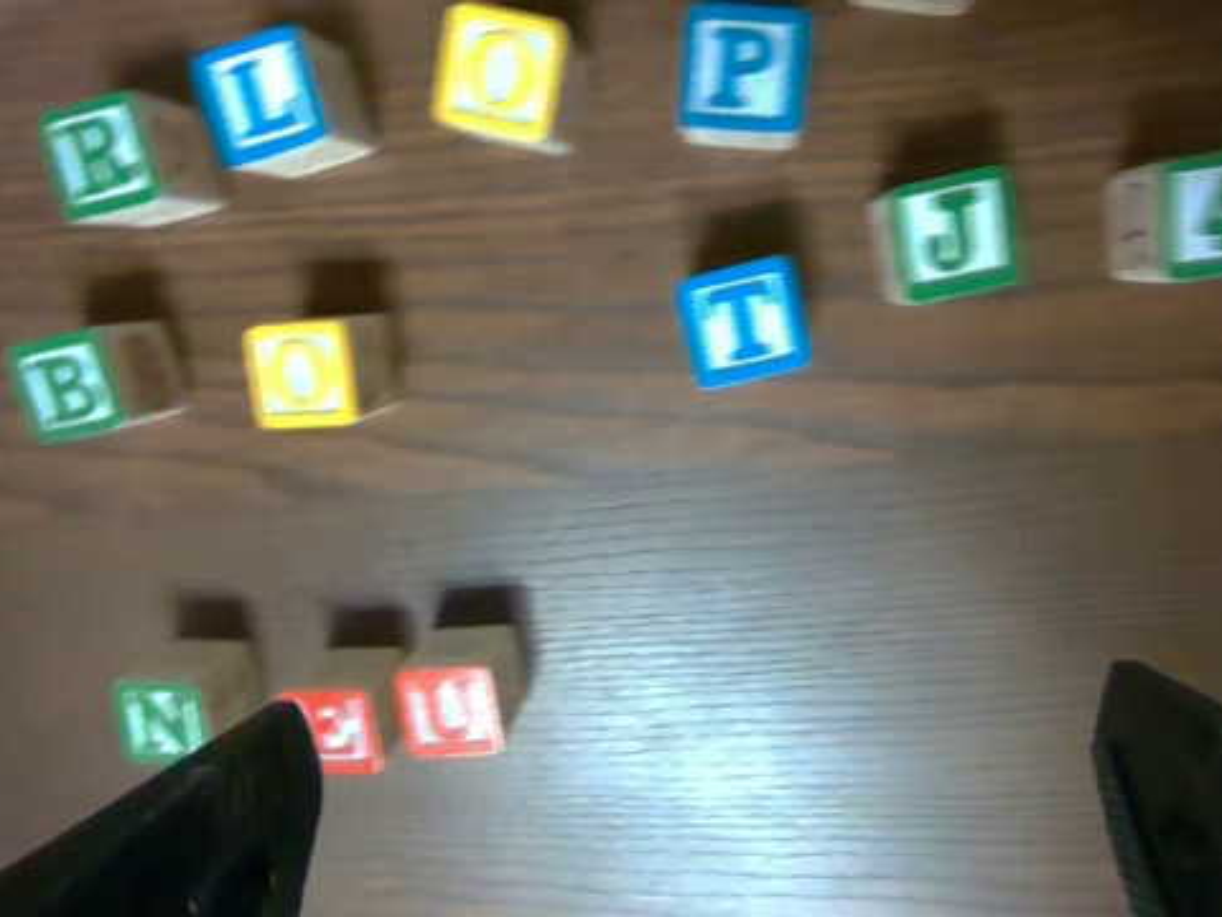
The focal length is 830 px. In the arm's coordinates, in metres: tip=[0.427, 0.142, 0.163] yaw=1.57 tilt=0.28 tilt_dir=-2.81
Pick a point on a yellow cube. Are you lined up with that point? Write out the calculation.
Yellow cube: at (319, 365)
Where the gripper would land: (735, 477)
Gap right in the image ~ -0.117 m
Gap up in the image ~ 0.036 m
Image right, in the arm's axes = (cos(yaw), sin(yaw)) = (cos(1.57), sin(1.57)) = (0.001, 1.000)
Image up, in the arm's axes = (-sin(yaw), cos(yaw)) = (-1.000, 0.001)
Move = gap right * image right + gap up * image up = -0.117 * (0.001, 1.000) + 0.036 * (-1.000, 0.001) = (-0.036, -0.117) m
New position = tip + move = (0.427, 0.142) + (-0.036, -0.117) = (0.391, 0.025) m
Length of the move = sqrt((-0.036)**2 + (-0.117)**2) = 0.122 m
Lined up (within 0.02 m)? 0.122 >= 0.02, so no
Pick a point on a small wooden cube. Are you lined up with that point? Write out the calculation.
Small wooden cube: at (98, 373)
Where the gripper would land: (735, 477)
Gap right in the image ~ -0.186 m
Gap up in the image ~ 0.033 m
Image right, in the arm's axes = (cos(yaw), sin(yaw)) = (cos(1.57), sin(1.57)) = (0.001, 1.000)
Image up, in the arm's axes = (-sin(yaw), cos(yaw)) = (-1.000, 0.001)
Move = gap right * image right + gap up * image up = -0.186 * (0.001, 1.000) + 0.033 * (-1.000, 0.001) = (-0.033, -0.186) m
New position = tip + move = (0.427, 0.142) + (-0.033, -0.186) = (0.394, -0.044) m
Length of the move = sqrt((-0.033)**2 + (-0.186)**2) = 0.189 m
Lined up (within 0.02 m)? 0.189 >= 0.02, so no
